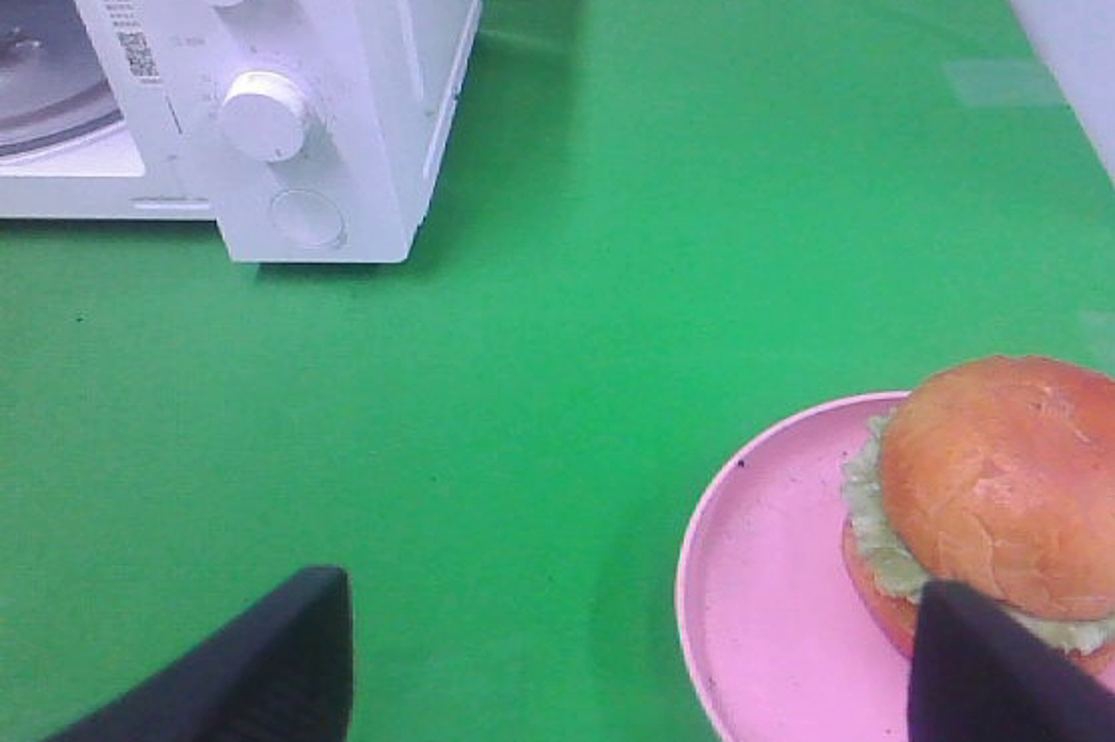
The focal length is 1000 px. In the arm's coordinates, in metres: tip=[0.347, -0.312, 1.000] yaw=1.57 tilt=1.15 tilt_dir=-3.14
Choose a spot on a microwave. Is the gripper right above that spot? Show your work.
Microwave: at (261, 87)
Spot straight below the gripper: below the picture
Gap right in the picture ≈ -0.158 m
Gap up in the picture ≈ 0.335 m
Picture right, in the arm's axes = (cos(yaw), sin(yaw)) = (cos(1.57), sin(1.57)) = (0.001, 1.000)
Picture up, in the arm's axes = (-sin(yaw), cos(yaw)) = (-1.000, 0.001)
Move = gap right · picture right + gap up · picture up = -0.158 · (0.001, 1.000) + 0.335 · (-1.000, 0.001) = (-0.335, -0.158) m
Goal = tip + move = (0.347, -0.312) + (-0.335, -0.158) = (0.012, -0.470) m
Distance to move = √((-0.335)² + (-0.158)²) = 0.370 m
Lined up (within 0.02 m)? 0.370 ≥ 0.02, so no
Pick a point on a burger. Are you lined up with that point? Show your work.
Burger: at (1027, 480)
Spot straight below the gripper: below the picture
Gap right in the picture ≈ 0.125 m
Gap up in the picture ≈ 0.139 m
Picture right, in the arm's axes = (cos(yaw), sin(yaw)) = (cos(1.57), sin(1.57)) = (0.001, 1.000)
Picture up, in the arm's axes = (-sin(yaw), cos(yaw)) = (-1.000, 0.001)
Move = gap right · picture right + gap up · picture up = 0.125 · (0.001, 1.000) + 0.139 · (-1.000, 0.001) = (-0.139, 0.125) m
Goal = tip + move = (0.347, -0.312) + (-0.139, 0.125) = (0.208, -0.187) m
Distance to move = √((-0.139)² + 0.125²) = 0.187 m
Lined up (within 0.02 m)? 0.187 ≥ 0.02, so no
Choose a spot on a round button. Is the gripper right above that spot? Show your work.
Round button: at (305, 217)
Spot straight below the gripper: below the picture
Gap right in the picture ≈ -0.160 m
Gap up in the picture ≈ 0.347 m
Picture right, in the arm's axes = (cos(yaw), sin(yaw)) = (cos(1.57), sin(1.57)) = (0.001, 1.000)
Picture up, in the arm's axes = (-sin(yaw), cos(yaw)) = (-1.000, 0.001)
Move = gap right · picture right + gap up · picture up = -0.160 · (0.001, 1.000) + 0.347 · (-1.000, 0.001) = (-0.347, -0.160) m
Goal = tip + move = (0.347, -0.312) + (-0.347, -0.160) = (0.000, -0.472) m
Distance to move = √((-0.347)² + (-0.160)²) = 0.382 m
Lined up (within 0.02 m)? 0.382 ≥ 0.02, so no
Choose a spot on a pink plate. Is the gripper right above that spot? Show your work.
Pink plate: at (799, 680)
Spot straight below the gripper: below the picture
Gap right in the picture ≈ 0.062 m
Gap up in the picture ≈ 0.122 m
Picture right, in the arm's axes = (cos(yaw), sin(yaw)) = (cos(1.57), sin(1.57)) = (0.001, 1.000)
Picture up, in the arm's axes = (-sin(yaw), cos(yaw)) = (-1.000, 0.001)
Move = gap right · picture right + gap up · picture up = 0.062 · (0.001, 1.000) + 0.122 · (-1.000, 0.001) = (-0.122, 0.062) m
Goal = tip + move = (0.347, -0.312) + (-0.122, 0.062) = (0.225, -0.250) m
Distance to move = √((-0.122)² + 0.062²) = 0.137 m
Lined up (within 0.02 m)? 0.137 ≥ 0.02, so no
